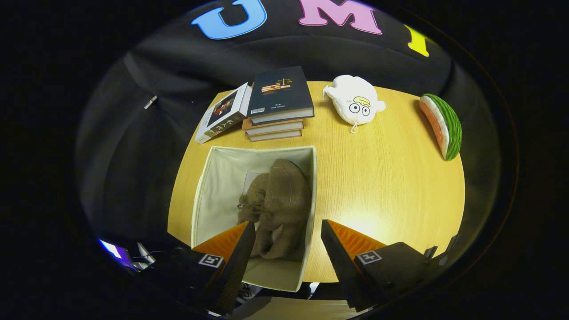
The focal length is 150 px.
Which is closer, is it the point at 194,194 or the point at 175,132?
the point at 194,194

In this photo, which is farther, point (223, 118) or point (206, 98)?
point (206, 98)

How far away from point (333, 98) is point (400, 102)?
0.346 metres

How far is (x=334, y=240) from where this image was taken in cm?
9.9

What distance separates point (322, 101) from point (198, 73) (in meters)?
0.658

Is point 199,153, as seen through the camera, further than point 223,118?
Yes

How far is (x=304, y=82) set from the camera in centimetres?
35.7

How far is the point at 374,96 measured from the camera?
0.339 m

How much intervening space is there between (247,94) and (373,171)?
0.450m

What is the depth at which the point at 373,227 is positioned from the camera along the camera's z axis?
0.287m

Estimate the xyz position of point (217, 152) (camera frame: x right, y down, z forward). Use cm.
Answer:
(-13.7, -3.0, 25.7)

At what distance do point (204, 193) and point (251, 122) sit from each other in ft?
0.819

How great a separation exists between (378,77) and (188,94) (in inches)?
41.54

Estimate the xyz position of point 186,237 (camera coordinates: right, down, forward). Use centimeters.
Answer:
(-37.2, 29.9, 36.8)

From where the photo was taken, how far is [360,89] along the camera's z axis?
1.092 feet

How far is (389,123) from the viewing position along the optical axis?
1.266 feet

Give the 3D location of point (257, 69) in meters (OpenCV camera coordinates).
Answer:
(-0.146, -0.517, 0.529)

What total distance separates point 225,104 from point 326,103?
14.05 inches

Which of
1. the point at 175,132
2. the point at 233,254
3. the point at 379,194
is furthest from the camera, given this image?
the point at 175,132

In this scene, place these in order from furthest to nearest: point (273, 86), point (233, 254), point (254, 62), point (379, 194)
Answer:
1. point (254, 62)
2. point (273, 86)
3. point (379, 194)
4. point (233, 254)

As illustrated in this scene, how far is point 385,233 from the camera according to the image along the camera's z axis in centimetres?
27.1

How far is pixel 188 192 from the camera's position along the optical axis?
0.441 metres

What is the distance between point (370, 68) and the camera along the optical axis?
43.7 centimetres
